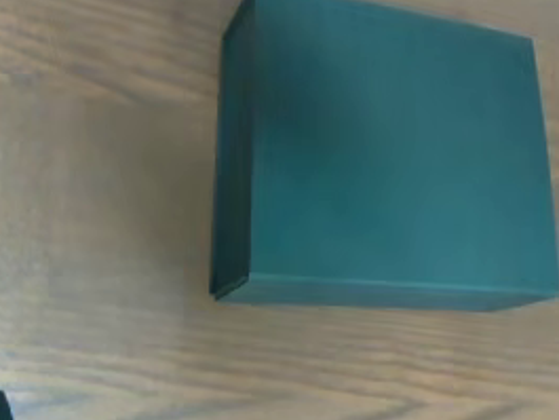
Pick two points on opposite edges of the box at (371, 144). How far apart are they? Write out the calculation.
True size ≈ 21.1 cm
Opposite edges: (217, 140), (544, 150)
Apparent size = √((544 − 217)² + (150 − 140)²) = 327 px
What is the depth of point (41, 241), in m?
0.399
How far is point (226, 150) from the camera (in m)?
0.431
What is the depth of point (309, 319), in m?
0.448
